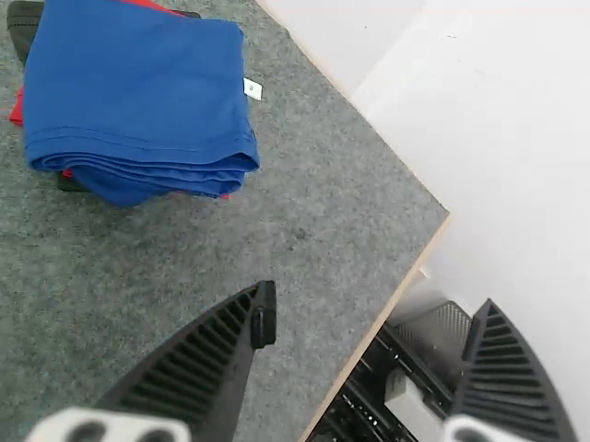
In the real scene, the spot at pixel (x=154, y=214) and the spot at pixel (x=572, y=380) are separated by 34.8 inches, point to point.
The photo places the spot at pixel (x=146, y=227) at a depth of 12.1 inches.
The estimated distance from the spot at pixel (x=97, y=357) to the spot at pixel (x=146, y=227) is 3.7 inches.
